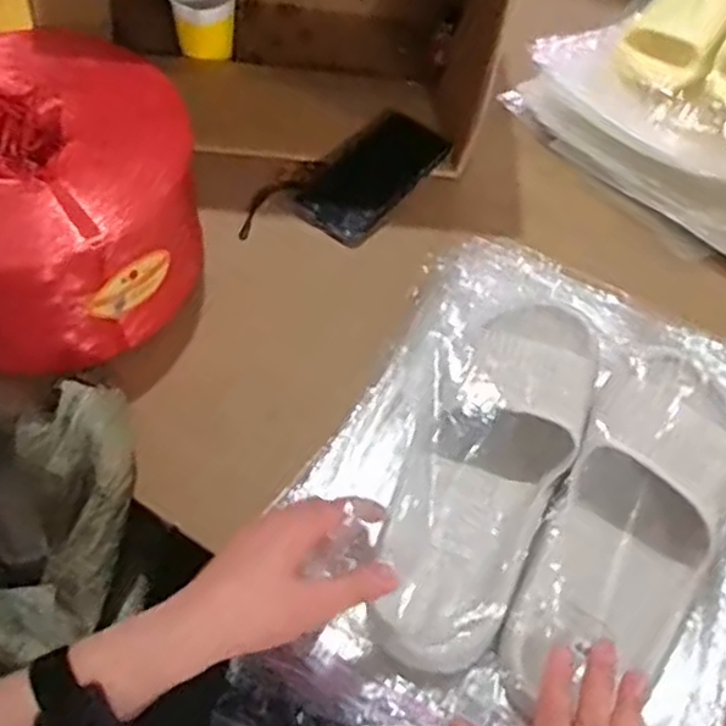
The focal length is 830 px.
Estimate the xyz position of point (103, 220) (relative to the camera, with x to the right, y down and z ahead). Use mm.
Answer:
(-184, -101, 583)

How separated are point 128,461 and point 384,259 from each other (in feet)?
1.006

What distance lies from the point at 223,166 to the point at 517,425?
0.423 meters

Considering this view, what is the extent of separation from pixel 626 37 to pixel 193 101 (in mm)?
480

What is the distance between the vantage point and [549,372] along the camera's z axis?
58.1 centimetres

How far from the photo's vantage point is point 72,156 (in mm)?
626

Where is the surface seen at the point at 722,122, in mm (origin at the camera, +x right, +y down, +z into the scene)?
(350, -234, 796)

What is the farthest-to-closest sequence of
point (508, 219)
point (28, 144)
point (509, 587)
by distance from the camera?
point (508, 219) > point (28, 144) > point (509, 587)

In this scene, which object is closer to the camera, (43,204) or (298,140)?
(43,204)

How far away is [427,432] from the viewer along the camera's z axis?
564 mm

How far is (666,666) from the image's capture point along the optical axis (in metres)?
0.538

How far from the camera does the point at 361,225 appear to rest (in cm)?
78.0

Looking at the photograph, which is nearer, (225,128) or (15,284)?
(15,284)

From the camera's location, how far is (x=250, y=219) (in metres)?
0.776

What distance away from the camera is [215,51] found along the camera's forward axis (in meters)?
0.866

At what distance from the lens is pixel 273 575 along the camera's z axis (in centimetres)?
47.6

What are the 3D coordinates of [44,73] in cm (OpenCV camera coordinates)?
(-26.9, -24.4, 69.1)

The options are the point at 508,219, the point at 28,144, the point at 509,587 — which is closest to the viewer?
the point at 509,587

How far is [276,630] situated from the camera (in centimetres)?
47.5

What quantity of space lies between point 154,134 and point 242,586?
14.33 inches

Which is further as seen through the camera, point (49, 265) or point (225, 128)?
point (225, 128)

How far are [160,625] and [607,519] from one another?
0.295 m

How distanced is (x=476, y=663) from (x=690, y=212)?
496 mm
